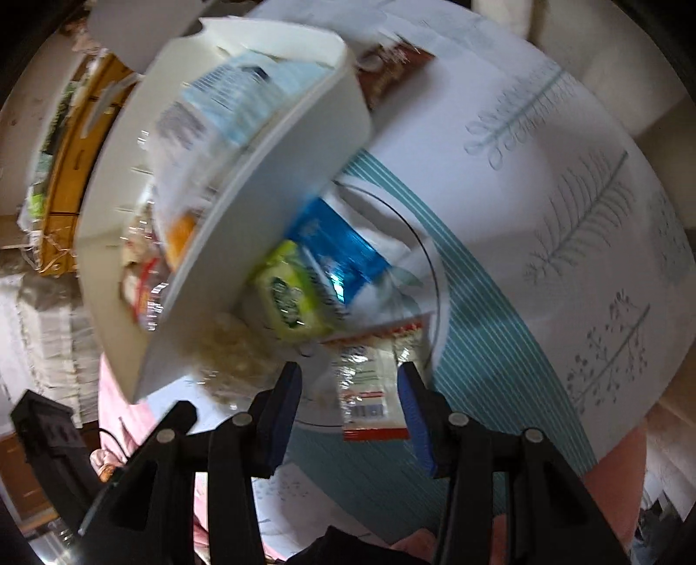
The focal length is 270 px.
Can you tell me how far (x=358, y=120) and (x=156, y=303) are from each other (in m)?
0.232

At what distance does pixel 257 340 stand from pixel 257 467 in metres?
0.144

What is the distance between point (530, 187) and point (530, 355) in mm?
112

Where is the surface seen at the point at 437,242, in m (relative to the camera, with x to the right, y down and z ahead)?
(0.056, -0.036, 0.160)

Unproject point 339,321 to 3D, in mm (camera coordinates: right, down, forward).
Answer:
(-7, 16, 183)

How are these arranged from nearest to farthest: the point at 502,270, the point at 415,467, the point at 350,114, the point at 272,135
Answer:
the point at 272,135, the point at 350,114, the point at 502,270, the point at 415,467

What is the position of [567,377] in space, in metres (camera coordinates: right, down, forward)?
(0.156, 0.056, 0.137)

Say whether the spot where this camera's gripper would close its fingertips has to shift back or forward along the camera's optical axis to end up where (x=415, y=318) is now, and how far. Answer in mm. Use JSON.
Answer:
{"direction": "forward", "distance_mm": 40}

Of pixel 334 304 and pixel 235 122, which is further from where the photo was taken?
pixel 334 304

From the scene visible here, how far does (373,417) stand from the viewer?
0.548ft

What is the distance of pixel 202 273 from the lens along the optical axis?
13.9 centimetres

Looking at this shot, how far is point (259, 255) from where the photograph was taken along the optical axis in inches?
7.14

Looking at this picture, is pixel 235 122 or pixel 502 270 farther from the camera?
pixel 502 270

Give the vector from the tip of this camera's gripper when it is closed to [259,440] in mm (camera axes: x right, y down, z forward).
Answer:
(-29, 8, -58)

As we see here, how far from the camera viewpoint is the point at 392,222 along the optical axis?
168mm

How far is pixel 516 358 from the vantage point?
150mm

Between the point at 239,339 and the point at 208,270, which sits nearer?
the point at 208,270

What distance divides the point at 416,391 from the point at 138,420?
0.874 m

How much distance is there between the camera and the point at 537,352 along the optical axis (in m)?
0.145

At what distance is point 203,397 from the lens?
9.62 inches

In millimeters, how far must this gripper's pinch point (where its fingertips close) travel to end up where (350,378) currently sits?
46

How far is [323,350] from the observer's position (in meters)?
0.192

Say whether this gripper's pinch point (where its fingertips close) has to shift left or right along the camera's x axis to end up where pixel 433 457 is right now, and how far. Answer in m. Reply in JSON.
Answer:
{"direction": "right", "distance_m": 0.022}

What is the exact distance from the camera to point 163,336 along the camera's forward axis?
0.145 meters

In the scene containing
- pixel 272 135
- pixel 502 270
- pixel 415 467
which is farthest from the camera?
pixel 415 467

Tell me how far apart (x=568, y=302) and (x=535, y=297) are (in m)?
0.028

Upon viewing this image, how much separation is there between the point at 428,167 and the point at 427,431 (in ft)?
0.508
